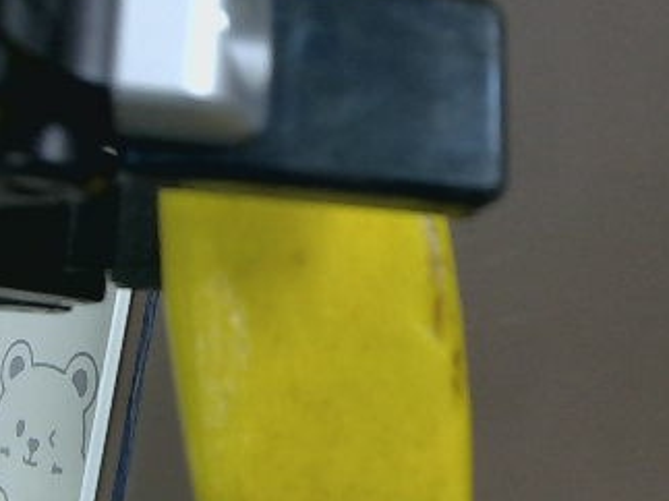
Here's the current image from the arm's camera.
[request] Tell me the distance from the viewpoint to point (185, 48).
a: 2.9 inches
b: 6.3 inches
[reply] a
[request] How much distance separates the camera from point (125, 384)?
a: 8.2 inches
b: 20.1 inches
c: 12.8 inches
d: 5.2 inches
[reply] b
[request] Distance from camera: which is greater, point (104, 427) or point (253, 170)?
a: point (104, 427)
b: point (253, 170)
[reply] a
[request] camera distance: point (152, 446) less than point (46, 123)?
a: Yes
b: No
[reply] b
[request] How far would I have to move to get from point (104, 427) to point (152, 446) in a straight line?
a: 3.0 inches
b: 1.5 inches
[reply] b
[request] What's the range from the camera to point (21, 112)?
a: 2.8 inches
b: 0.6 inches
c: 1.3 inches
[reply] a
